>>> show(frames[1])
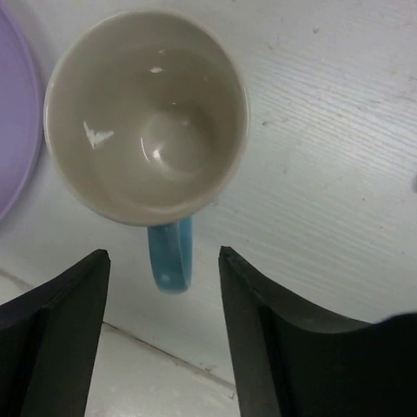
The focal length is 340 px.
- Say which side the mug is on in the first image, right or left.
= left
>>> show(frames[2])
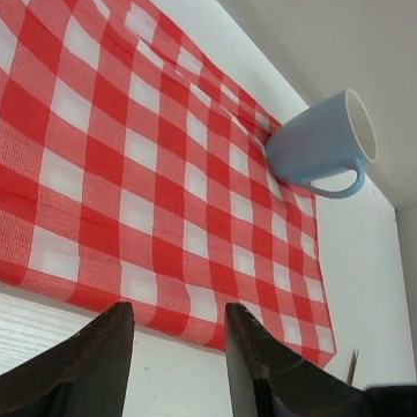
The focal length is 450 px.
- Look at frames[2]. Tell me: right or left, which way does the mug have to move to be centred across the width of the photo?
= left
